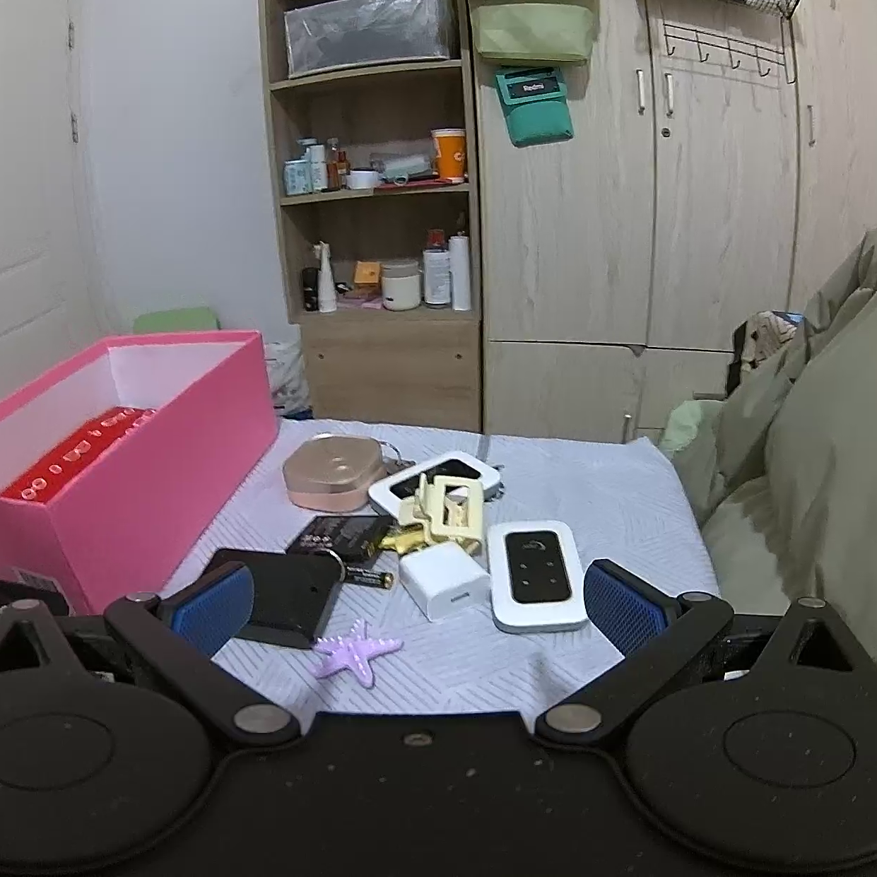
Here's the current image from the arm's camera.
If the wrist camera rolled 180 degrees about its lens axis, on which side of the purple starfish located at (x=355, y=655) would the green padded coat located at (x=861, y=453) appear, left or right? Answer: left
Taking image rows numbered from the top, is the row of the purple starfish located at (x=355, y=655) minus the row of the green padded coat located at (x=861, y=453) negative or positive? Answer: positive
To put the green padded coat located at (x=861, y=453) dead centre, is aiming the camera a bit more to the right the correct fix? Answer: yes
